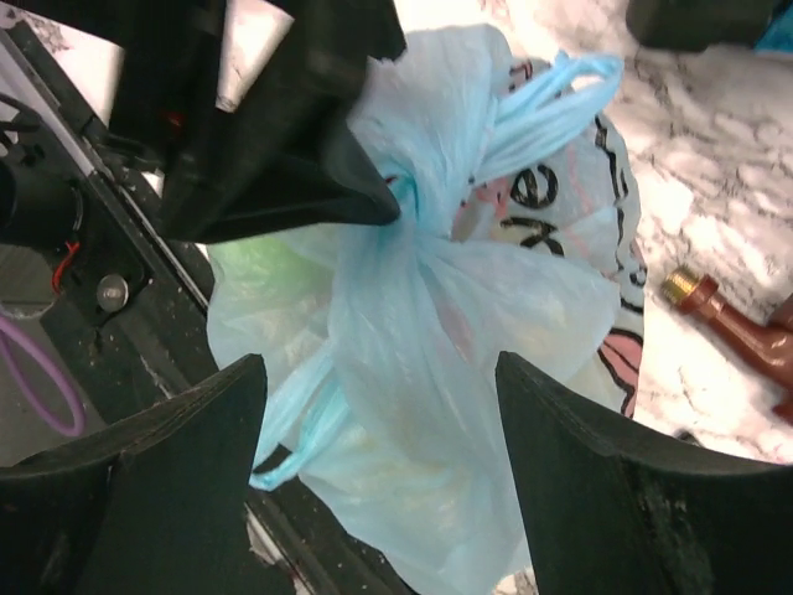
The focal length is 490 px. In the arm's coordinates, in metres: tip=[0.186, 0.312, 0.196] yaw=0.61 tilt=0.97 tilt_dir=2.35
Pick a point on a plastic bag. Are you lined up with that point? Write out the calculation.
Plastic bag: pixel (381, 327)
Where the gripper would land if lowered vertically: (397, 360)
Error right in the image ~ -0.006 m
Error up in the image ~ 0.012 m
Image right, in the arm's axes = (cos(yaw), sin(yaw)) = (cos(0.61), sin(0.61)) = (0.820, 0.573)
Image up, in the arm's axes = (-sin(yaw), cos(yaw)) = (-0.573, 0.820)
Move = error right * image right + error up * image up = -0.006 * (0.820, 0.573) + 0.012 * (-0.573, 0.820) = (-0.012, 0.006) m
Goal = tip + move = (0.186, 0.312) + (-0.012, 0.006) = (0.174, 0.318) m
Distance to move = sqrt((-0.012)**2 + 0.006**2) = 0.013 m
Lined up (within 0.02 m)? 0.013 < 0.02, so yes
